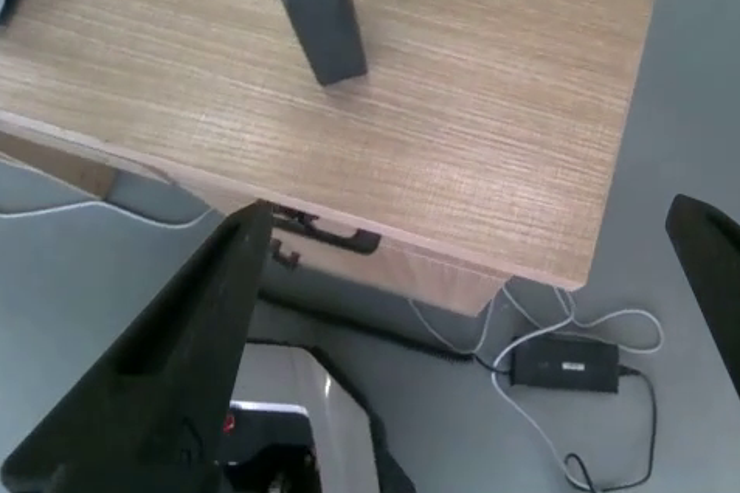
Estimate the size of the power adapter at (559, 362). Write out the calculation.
Actual size ≈ 20.6 cm
Opposite edges: (512, 359), (619, 367)
Size in the image = √((619 − 512)² + (367 − 359)²) = 107 px
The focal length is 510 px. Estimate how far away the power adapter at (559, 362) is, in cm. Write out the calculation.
Depth = focal length × actual size ÷ size in the image = 510 × 20.6 ÷ 107 = 98.2 cm
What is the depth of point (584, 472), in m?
0.946
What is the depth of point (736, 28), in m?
1.174
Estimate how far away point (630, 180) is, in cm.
108.7
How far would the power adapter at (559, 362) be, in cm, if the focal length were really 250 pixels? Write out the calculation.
Depth = focal length × actual size ÷ size in the image = 250 × 20.6 ÷ 107 = 48.1 cm
